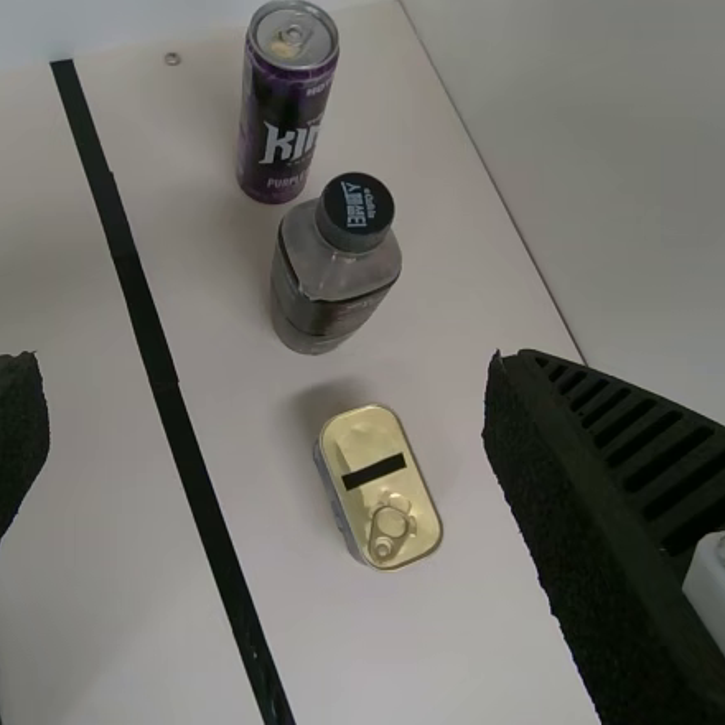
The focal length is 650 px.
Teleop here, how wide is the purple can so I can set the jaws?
About 0.05 meters
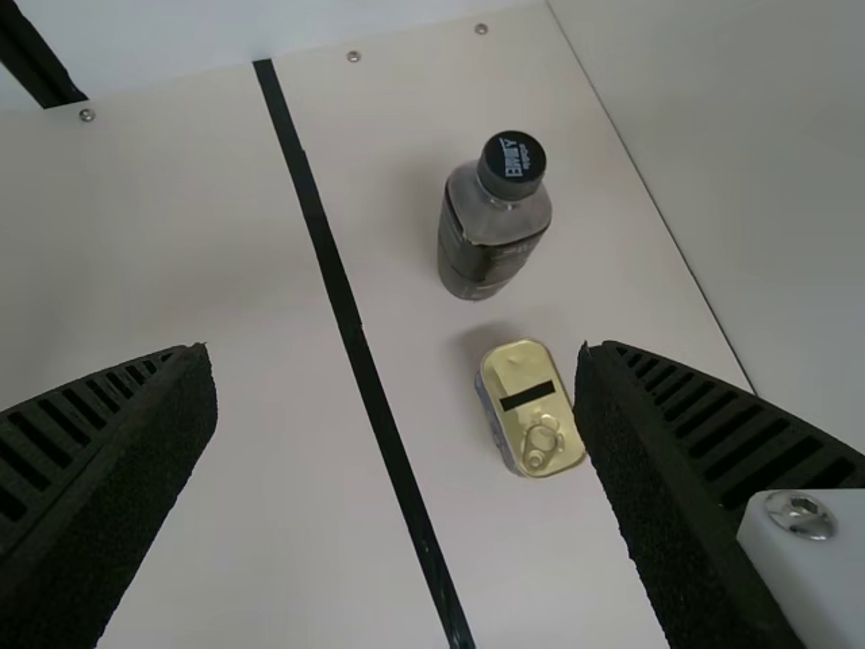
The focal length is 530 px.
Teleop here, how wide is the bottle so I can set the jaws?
About 0.07 meters
